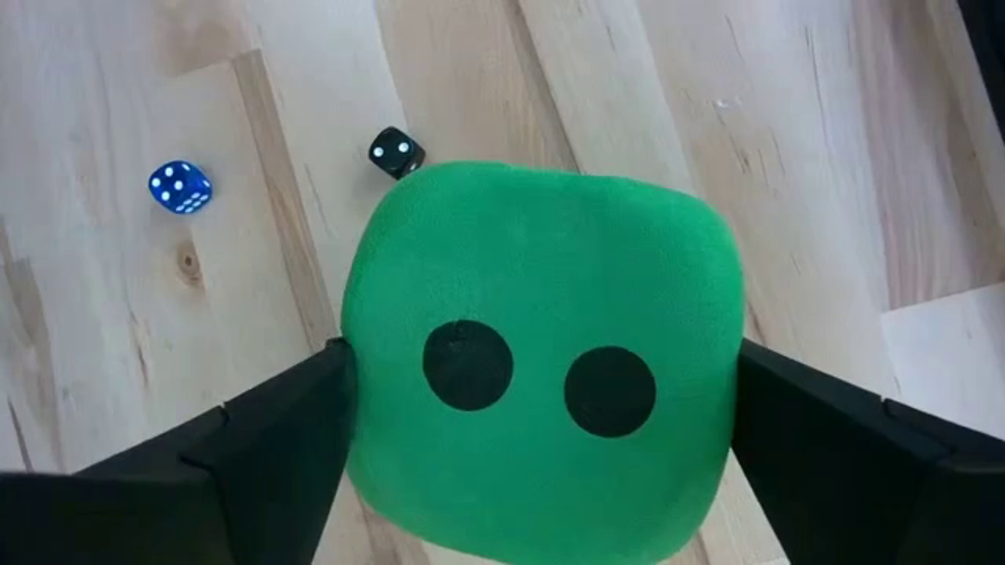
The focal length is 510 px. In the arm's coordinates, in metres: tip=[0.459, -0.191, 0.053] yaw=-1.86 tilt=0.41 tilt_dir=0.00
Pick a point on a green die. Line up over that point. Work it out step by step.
Green die: at (542, 353)
Going straight down, the gripper lands at: (550, 368)
Offset right in the picture ≈ 0.000 m
Offset up in the picture ≈ 0.005 m
Picture right, in the arm's axes = (cos(yaw), sin(yaw)) = (cos(-1.86), sin(-1.86)) = (-0.285, -0.958)
Picture up, in the arm's axes = (-sin(yaw), cos(yaw)) = (0.958, -0.285)
Move = offset right × picture right + offset up × picture up = 0.000 × (-0.285, -0.958) + 0.005 × (0.958, -0.285) = (0.005, -0.001) m
Target = tip + move = (0.459, -0.191) + (0.005, -0.001) = (0.464, -0.192) m
Length of the move = √(0.005² + (-0.001)²) = 0.005 m
Already lined up (within 0.02 m)? 0.005 < 0.02, so yes
